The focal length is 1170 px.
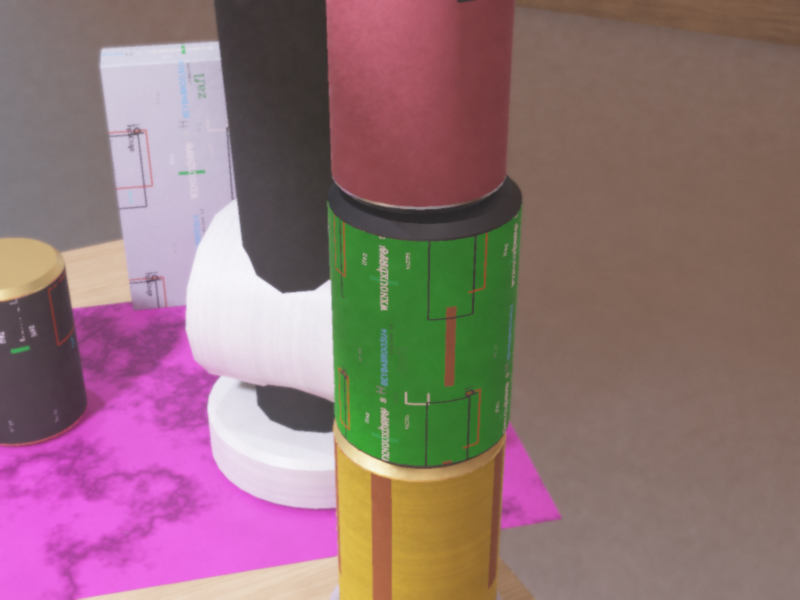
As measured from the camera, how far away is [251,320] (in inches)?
24.96

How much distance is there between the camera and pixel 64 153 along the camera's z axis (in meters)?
2.823

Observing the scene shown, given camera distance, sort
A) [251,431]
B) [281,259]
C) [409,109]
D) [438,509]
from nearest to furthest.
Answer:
[409,109] < [438,509] < [281,259] < [251,431]

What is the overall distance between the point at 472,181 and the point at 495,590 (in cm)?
21.3

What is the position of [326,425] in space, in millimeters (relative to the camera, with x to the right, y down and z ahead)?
(-42, 72, 669)

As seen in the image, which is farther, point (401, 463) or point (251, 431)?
point (251, 431)

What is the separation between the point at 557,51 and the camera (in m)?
3.483

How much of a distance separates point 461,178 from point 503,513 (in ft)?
0.994

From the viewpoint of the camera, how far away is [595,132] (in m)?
2.940

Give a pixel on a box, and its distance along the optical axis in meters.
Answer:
(166, 160), 0.805 meters

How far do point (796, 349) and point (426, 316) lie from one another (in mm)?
1786

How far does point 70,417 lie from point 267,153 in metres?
0.247

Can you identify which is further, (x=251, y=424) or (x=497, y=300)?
(x=251, y=424)

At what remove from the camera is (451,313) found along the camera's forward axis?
43.0 centimetres

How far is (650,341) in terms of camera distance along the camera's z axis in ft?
6.878

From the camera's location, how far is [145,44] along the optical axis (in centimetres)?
353.7

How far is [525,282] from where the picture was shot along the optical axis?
228.1 cm

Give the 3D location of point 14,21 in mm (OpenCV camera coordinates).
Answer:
(-1229, -888, 3735)
